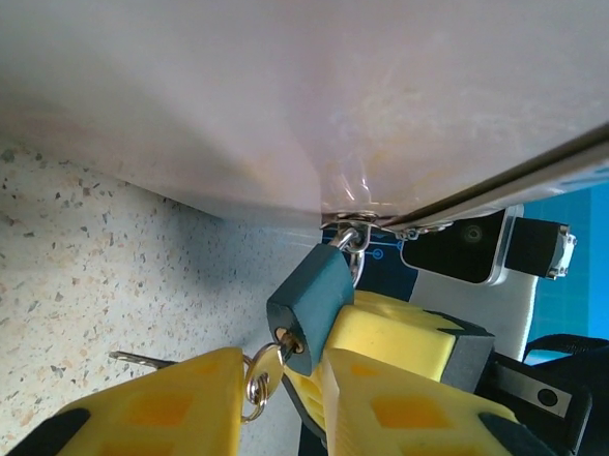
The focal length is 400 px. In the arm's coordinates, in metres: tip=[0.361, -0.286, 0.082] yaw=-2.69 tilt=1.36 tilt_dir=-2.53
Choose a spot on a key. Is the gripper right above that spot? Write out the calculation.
Key: at (285, 344)
Going straight down, the gripper lands at: (29, 325)
Gap right in the picture ≈ 0.005 m
Gap up in the picture ≈ 0.003 m
Picture right, in the arm's axes = (cos(yaw), sin(yaw)) = (cos(-2.69), sin(-2.69)) = (-0.900, -0.436)
Picture up, in the arm's axes = (-sin(yaw), cos(yaw)) = (0.436, -0.900)
Move = gap right · picture right + gap up · picture up = 0.005 · (-0.900, -0.436) + 0.003 · (0.436, -0.900) = (-0.003, -0.005) m
Goal = tip + move = (0.361, -0.286) + (-0.003, -0.005) = (0.358, -0.291) m
Distance to move = √((-0.003)² + (-0.005)²) = 0.006 m
Lined up (within 0.02 m)? 0.006 < 0.02, so yes
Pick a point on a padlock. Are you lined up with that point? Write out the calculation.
Padlock: at (309, 296)
Going straight down, the gripper lands at: (29, 325)
Gap right in the picture ≈ 0.008 m
Gap up in the picture ≈ 0.015 m
Picture right, in the arm's axes = (cos(yaw), sin(yaw)) = (cos(-2.69), sin(-2.69)) = (-0.900, -0.436)
Picture up, in the arm's axes = (-sin(yaw), cos(yaw)) = (0.436, -0.900)
Move = gap right · picture right + gap up · picture up = 0.008 · (-0.900, -0.436) + 0.015 · (0.436, -0.900) = (-0.001, -0.017) m
Goal = tip + move = (0.361, -0.286) + (-0.001, -0.017) = (0.360, -0.303) m
Distance to move = √((-0.001)² + (-0.017)²) = 0.017 m
Lined up (within 0.02 m)? 0.017 < 0.02, so yes
